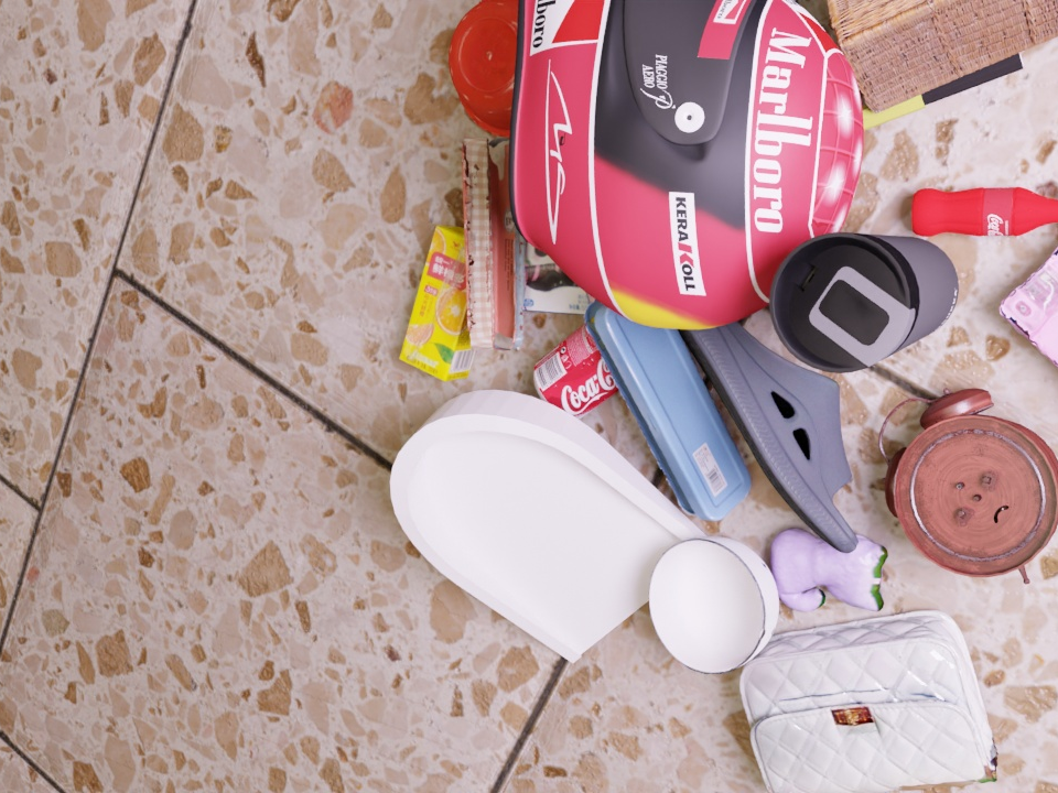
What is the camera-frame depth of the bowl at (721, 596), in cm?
85.8
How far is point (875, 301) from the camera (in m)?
0.65
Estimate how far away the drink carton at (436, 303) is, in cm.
94.0
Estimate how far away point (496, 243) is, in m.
0.86
